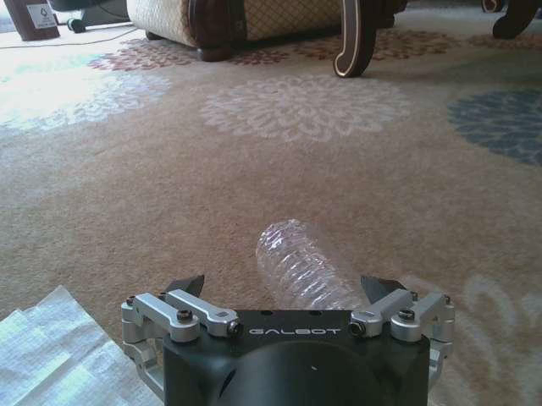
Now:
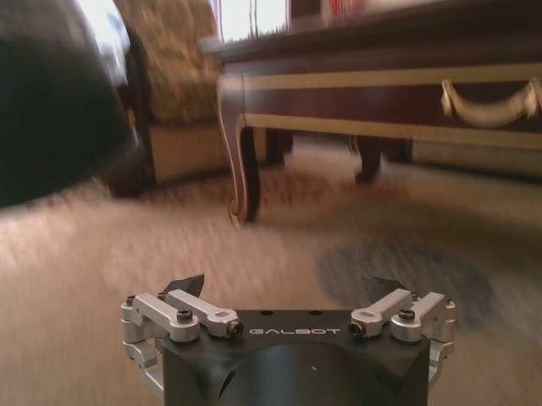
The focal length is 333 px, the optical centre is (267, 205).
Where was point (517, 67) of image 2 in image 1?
out of view
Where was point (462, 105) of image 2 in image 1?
out of view
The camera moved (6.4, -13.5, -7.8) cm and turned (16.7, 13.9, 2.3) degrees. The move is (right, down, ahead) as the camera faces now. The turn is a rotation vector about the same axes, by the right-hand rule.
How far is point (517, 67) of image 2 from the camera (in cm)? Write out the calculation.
Match in image 1: out of view, so can't triangulate
Depth by eye ≈ 44.7 cm
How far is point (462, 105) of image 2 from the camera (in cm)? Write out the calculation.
Match in image 1: out of view, so can't triangulate
Depth by eye ≈ 50.0 cm
